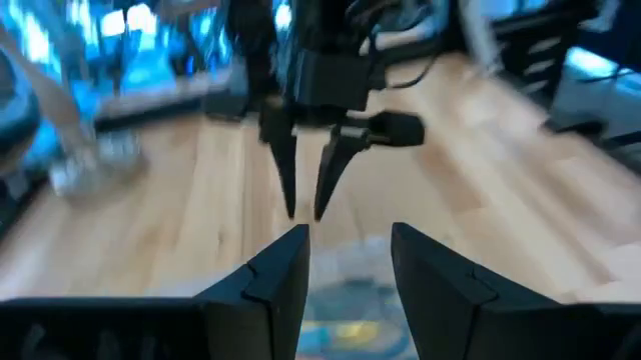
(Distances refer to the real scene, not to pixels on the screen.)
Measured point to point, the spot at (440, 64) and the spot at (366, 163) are 304 mm apart.
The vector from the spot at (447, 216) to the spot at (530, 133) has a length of 177 mm.
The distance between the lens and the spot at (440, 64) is 583 mm.
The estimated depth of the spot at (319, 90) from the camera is 217 mm.
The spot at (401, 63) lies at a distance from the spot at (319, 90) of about 459 mm.
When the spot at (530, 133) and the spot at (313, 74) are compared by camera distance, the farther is the spot at (530, 133).
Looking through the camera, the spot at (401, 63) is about 617 mm away.
